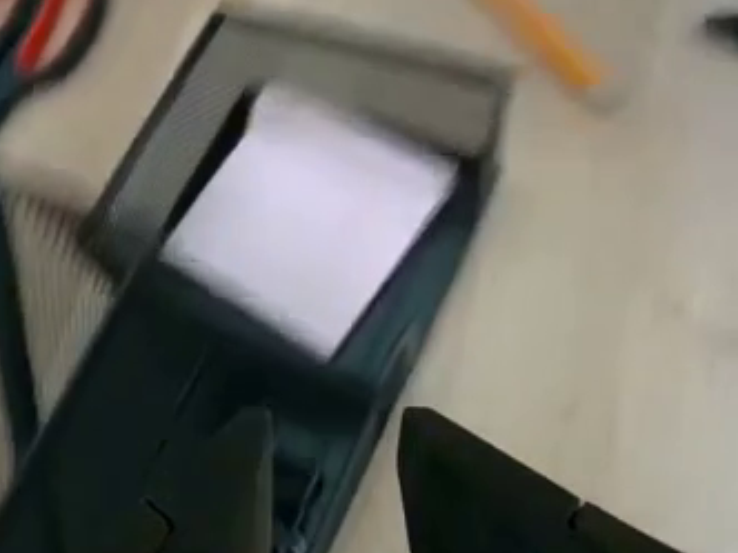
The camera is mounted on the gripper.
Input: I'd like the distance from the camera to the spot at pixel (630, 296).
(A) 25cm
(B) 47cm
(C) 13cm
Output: (A)
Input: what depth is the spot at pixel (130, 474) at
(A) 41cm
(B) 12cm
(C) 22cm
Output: (C)
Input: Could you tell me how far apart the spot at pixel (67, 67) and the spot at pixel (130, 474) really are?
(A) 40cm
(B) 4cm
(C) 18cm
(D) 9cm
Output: (C)
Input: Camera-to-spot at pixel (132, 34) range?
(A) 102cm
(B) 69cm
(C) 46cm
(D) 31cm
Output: (D)
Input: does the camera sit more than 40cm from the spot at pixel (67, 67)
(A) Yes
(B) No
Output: (B)
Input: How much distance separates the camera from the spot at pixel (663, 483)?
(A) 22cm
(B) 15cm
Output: (A)
